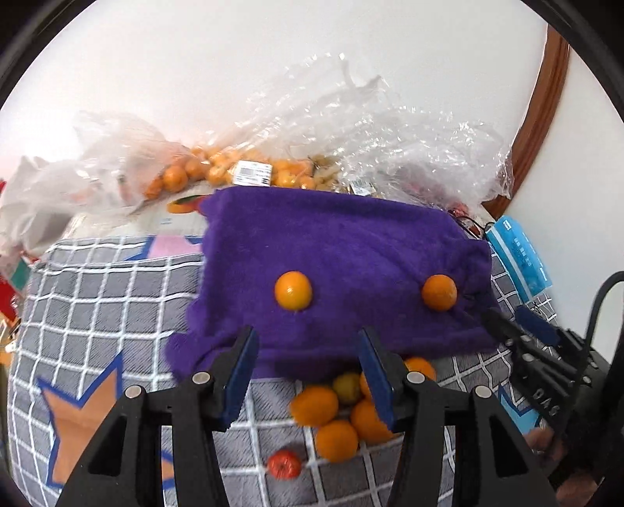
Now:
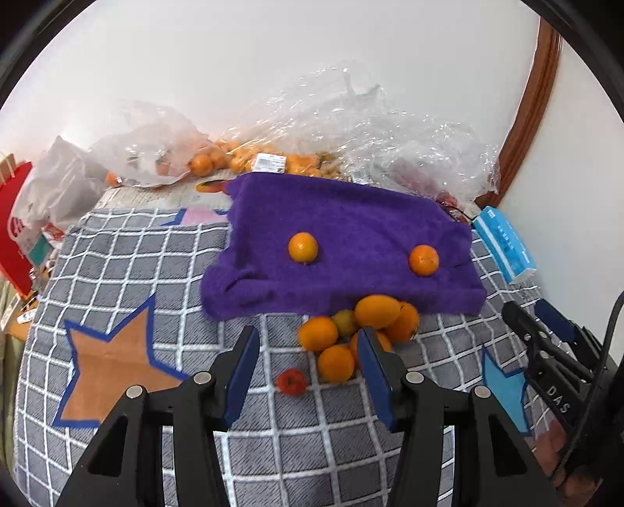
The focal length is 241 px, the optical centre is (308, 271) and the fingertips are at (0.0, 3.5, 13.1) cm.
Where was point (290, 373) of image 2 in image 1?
[282, 457]
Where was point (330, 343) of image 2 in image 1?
[329, 418]
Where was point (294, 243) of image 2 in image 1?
[282, 286]
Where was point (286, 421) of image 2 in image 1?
[281, 500]
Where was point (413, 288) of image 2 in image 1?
[428, 331]
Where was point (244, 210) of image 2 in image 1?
[221, 238]
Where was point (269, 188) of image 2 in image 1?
[252, 206]
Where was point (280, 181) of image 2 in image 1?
[266, 197]
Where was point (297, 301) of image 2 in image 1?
[287, 361]
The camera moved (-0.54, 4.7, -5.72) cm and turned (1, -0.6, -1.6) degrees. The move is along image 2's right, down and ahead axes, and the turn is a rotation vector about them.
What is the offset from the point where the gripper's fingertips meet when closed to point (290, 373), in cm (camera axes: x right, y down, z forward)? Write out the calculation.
Match in image 1: (282, 457)
Lens distortion: too large to triangulate
Depth ≈ 18.2 cm
Right of the camera ≈ -1.5 cm
Down from the camera ≈ 8.3 cm
From the fingertips = (right, down, depth) − fingertips = (-1.5, 8.3, 18.2) − (0.0, 3.5, 13.1) = (-1.5, 4.8, 5.1) cm
Is that point where the fingertips would close? no
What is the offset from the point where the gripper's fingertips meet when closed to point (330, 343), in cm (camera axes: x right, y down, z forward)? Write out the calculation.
Match in image 1: (329, 418)
Lens distortion: too large to triangulate
Depth ≈ 20.6 cm
Right of the camera ≈ 2.0 cm
Down from the camera ≈ 6.5 cm
From the fingertips = (right, down, depth) − fingertips = (2.0, 6.5, 20.6) − (0.0, 3.5, 13.1) = (2.0, 3.0, 7.5) cm
Is that point where the fingertips would close? no
